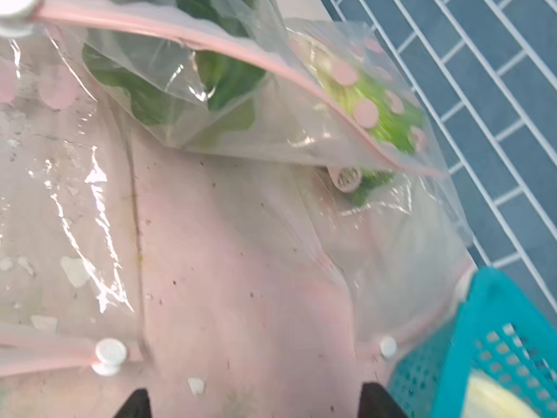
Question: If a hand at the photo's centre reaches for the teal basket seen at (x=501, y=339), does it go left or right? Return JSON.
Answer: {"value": "right"}

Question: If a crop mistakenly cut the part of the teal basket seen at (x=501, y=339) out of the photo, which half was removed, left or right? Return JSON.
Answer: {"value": "right"}

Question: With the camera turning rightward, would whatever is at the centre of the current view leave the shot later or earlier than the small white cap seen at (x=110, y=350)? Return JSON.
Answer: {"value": "later"}

